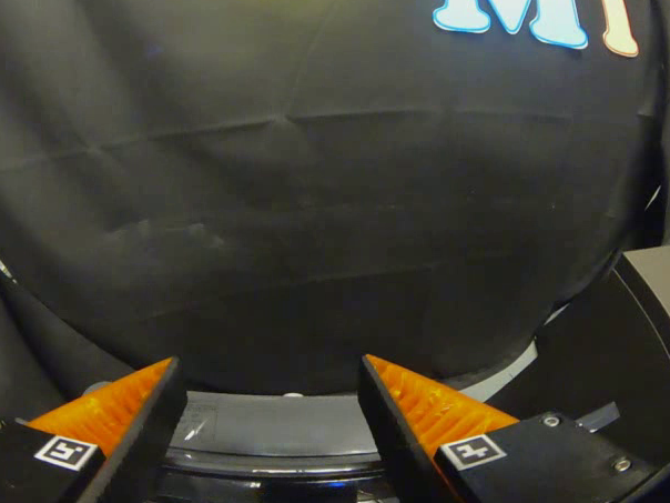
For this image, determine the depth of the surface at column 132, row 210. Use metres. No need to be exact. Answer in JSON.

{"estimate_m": 0.52}

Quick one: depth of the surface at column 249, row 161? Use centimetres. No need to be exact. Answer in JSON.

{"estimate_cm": 56}

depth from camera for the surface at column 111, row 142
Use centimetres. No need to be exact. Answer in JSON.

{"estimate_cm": 45}

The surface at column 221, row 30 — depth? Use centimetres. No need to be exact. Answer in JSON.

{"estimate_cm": 42}

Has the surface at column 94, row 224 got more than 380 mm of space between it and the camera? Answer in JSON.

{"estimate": true}

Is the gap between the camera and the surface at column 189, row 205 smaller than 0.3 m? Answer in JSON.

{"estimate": false}

